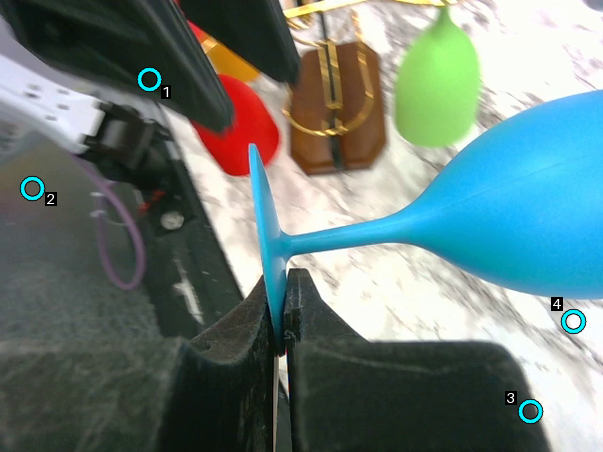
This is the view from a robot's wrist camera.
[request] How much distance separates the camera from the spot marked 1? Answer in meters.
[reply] Approx. 0.133m
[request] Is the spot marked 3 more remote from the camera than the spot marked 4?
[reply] No
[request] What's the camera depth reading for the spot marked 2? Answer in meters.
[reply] Approx. 0.644m
